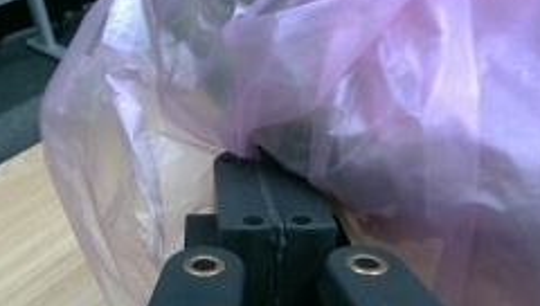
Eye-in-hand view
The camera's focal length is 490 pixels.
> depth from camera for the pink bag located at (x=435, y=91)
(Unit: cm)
From the lens, the pink bag located at (x=435, y=91) is about 10.1 cm away.
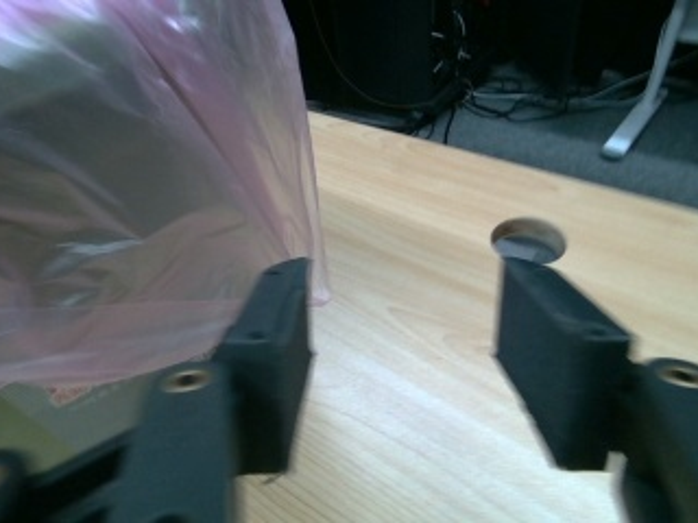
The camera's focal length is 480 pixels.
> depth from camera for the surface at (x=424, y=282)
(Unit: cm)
From the lens, the surface at (x=424, y=282) is about 30.3 cm away.
